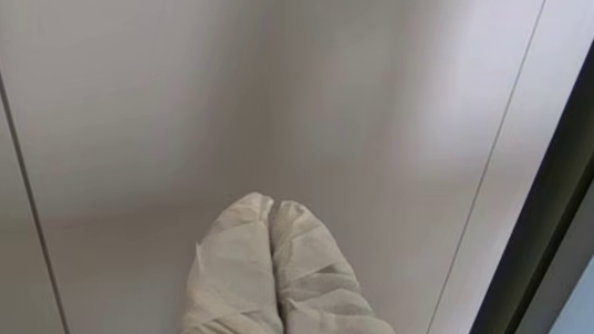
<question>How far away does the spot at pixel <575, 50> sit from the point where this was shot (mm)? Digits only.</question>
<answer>723</answer>
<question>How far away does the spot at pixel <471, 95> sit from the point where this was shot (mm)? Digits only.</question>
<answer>716</answer>
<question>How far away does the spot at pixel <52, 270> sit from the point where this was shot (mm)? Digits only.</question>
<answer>682</answer>
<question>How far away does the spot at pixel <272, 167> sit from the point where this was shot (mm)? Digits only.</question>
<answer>690</answer>
